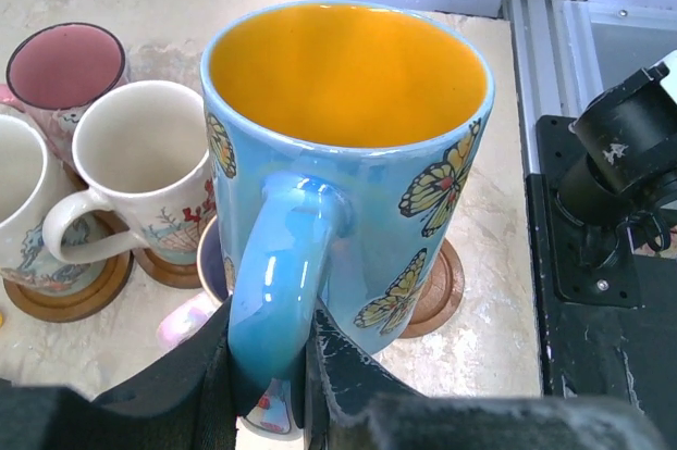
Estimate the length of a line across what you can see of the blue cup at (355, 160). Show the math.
Real size ≈ 12.8 cm
Edges: (339, 2), (375, 351)
Apparent size = √((375 - 339)² + (351 - 2)²) = 351 px
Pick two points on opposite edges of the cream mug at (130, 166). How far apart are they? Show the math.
Real size ≈ 12.3 cm
Edges: (128, 249), (134, 83)
Apparent size = √((134 - 128)² + (249 - 83)²) = 166 px
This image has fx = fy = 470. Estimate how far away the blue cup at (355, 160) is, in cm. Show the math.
Depth = focal length · real size / apparent size = 470 · 12.8 / 351 = 17.1 cm
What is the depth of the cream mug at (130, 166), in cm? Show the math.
Depth = focal length · real size / apparent size = 470 · 12.3 / 166 = 34.8 cm
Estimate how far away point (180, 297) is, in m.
0.405
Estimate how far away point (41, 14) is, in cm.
55.3
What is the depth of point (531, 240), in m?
0.439
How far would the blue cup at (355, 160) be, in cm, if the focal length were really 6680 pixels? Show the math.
Depth = focal length · real size / apparent size = 6680 · 12.8 / 351 = 243.6 cm
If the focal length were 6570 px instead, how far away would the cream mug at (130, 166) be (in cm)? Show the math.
Depth = focal length · real size / apparent size = 6570 · 12.3 / 166 = 486.8 cm
